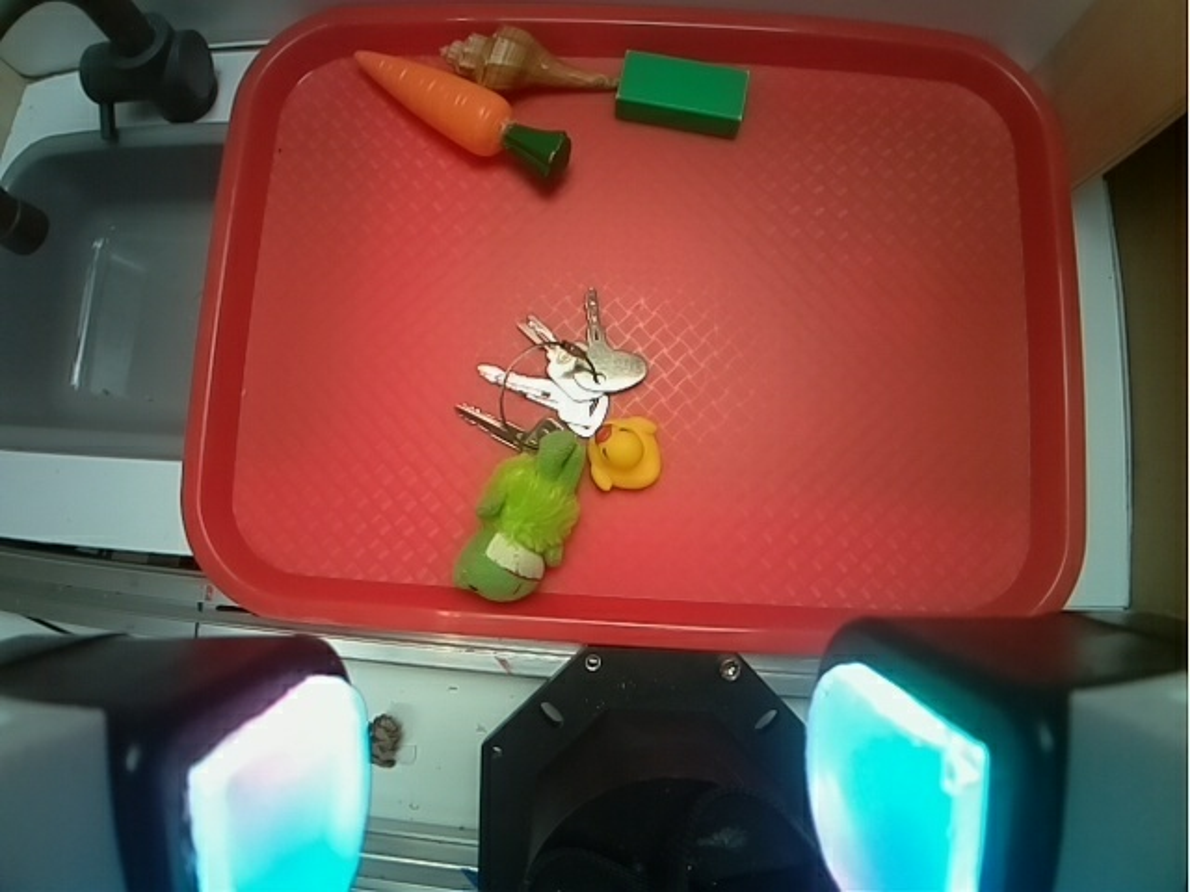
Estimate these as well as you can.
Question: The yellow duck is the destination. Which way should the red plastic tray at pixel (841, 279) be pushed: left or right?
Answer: Left

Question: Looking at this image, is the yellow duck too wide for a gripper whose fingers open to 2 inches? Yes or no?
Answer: No

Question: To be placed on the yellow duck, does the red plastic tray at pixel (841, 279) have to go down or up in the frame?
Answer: Down

